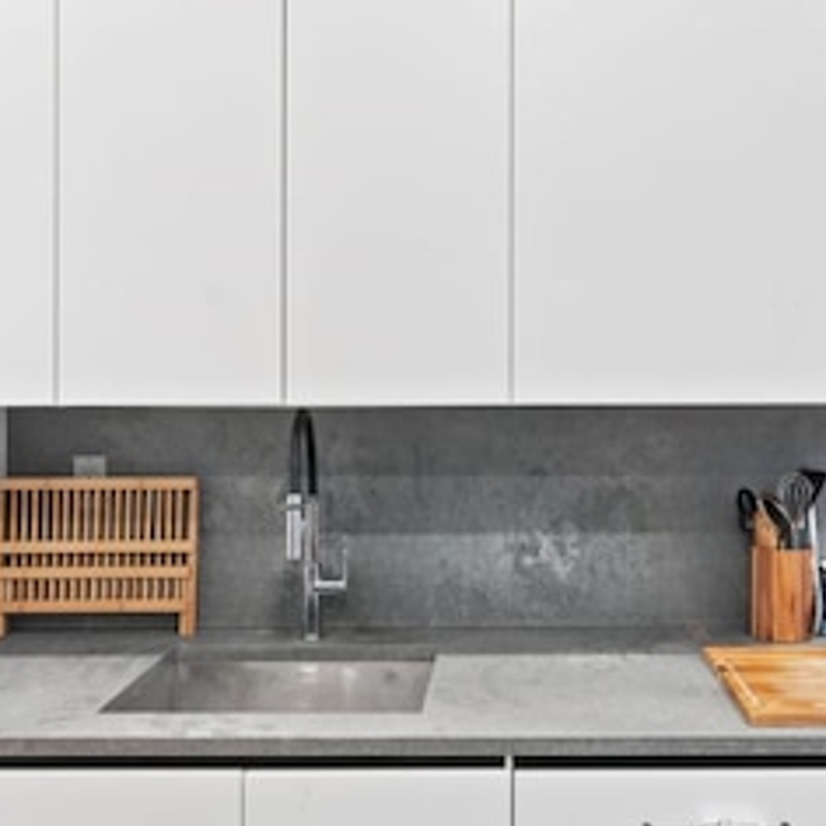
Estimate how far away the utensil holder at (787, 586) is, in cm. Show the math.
Opposite edges: (782, 546), (782, 642)
Physical span ≈ 17.8 cm
Span in pixels = 642 − 546 = 96 px
Focal length ≈ 1310 px
Distance from the camera = focal length × physical span ÷ span in pixels = 1310 × 17.8 ÷ 96 = 242.9 cm
